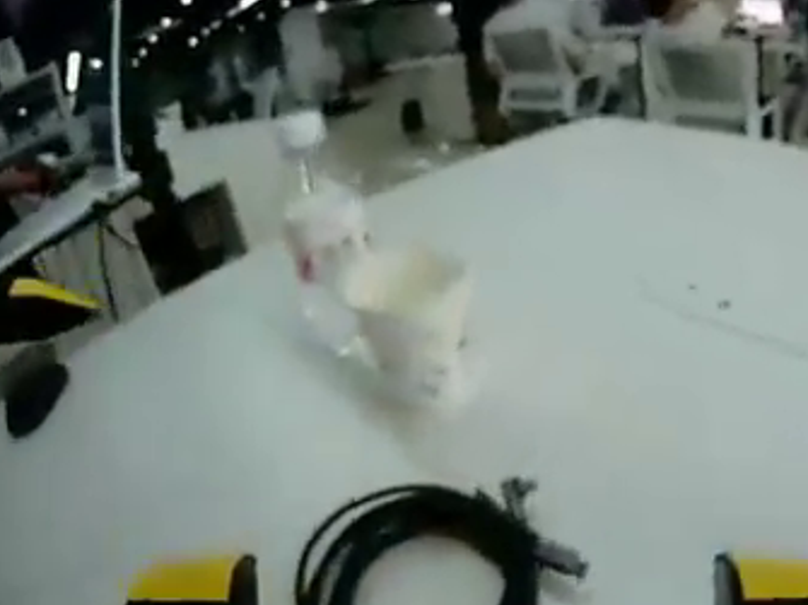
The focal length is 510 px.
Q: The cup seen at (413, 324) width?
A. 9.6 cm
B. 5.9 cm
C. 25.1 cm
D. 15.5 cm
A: B
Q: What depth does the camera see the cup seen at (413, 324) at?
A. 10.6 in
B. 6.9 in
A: A
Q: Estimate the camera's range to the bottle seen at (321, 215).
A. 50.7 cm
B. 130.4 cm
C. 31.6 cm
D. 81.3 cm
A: C
